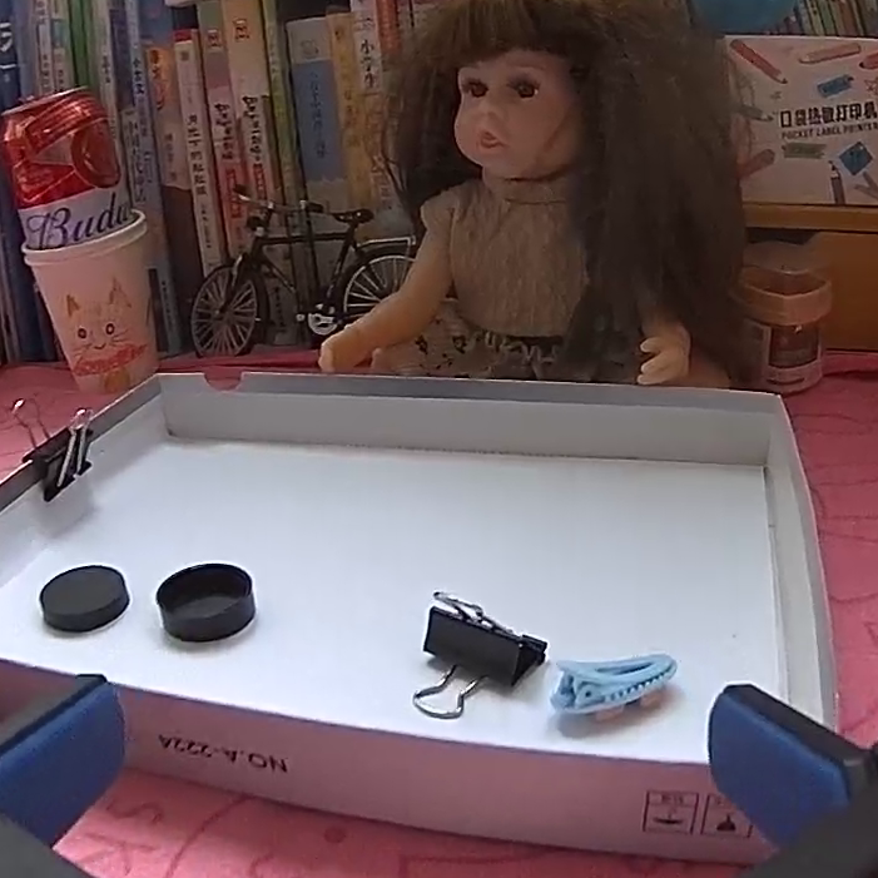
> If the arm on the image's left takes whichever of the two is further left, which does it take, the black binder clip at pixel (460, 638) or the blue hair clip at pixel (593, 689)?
The black binder clip
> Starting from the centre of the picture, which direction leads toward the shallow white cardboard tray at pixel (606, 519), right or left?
Right
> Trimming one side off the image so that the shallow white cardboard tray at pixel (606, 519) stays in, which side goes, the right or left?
Left
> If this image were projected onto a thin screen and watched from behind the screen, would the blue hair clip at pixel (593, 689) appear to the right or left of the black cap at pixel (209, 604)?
Left
